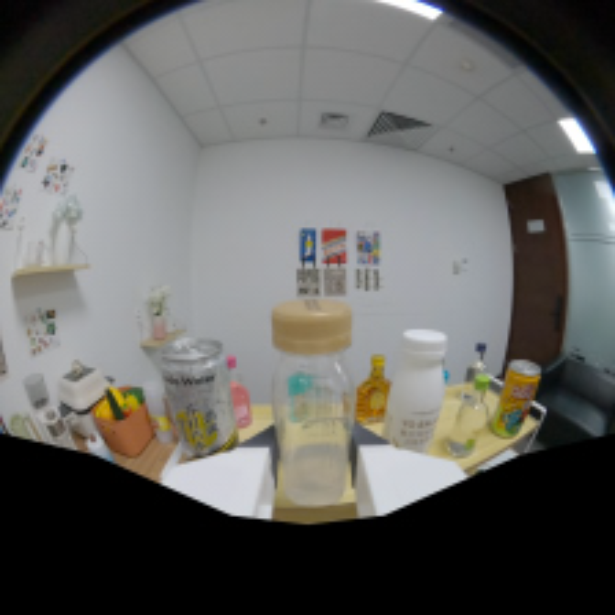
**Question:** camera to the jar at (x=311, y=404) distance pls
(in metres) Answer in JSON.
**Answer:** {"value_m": 0.088}

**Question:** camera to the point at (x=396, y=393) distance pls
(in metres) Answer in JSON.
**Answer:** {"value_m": 0.183}

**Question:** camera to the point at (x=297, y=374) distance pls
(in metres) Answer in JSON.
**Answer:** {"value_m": 0.089}

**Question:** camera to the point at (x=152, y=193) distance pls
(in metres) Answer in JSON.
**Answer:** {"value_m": 1.152}

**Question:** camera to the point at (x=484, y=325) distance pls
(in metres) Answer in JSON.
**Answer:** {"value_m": 2.178}

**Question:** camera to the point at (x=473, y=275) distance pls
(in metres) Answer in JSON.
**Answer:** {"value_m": 2.090}

